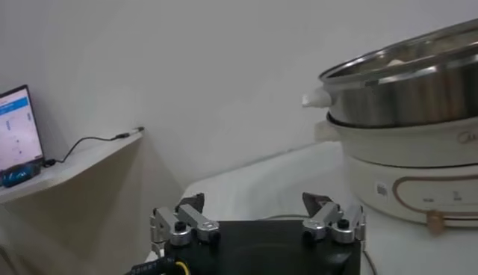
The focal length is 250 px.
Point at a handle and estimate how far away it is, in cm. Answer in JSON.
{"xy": [317, 99], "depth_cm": 38.7}
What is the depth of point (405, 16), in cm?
62.7
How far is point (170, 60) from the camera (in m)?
0.70
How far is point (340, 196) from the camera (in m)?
0.45
